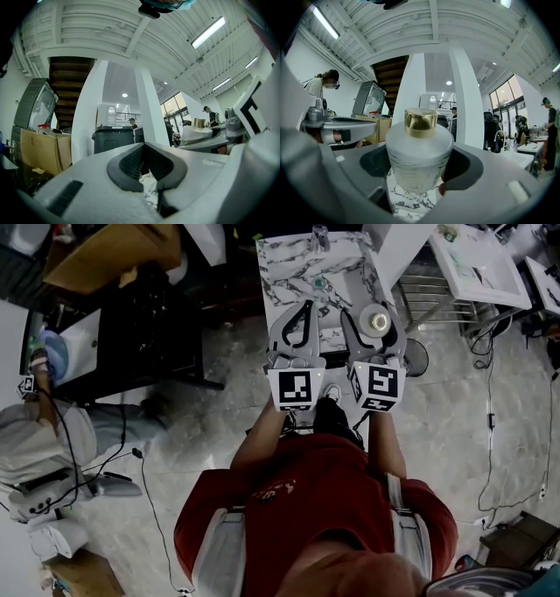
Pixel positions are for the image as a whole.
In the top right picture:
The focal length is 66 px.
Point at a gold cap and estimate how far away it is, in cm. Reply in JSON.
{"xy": [421, 122], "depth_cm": 5.4}
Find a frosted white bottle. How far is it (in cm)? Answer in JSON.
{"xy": [418, 157], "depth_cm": 4.4}
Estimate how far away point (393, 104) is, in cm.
259.5
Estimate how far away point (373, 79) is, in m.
2.271
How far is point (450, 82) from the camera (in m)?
4.985
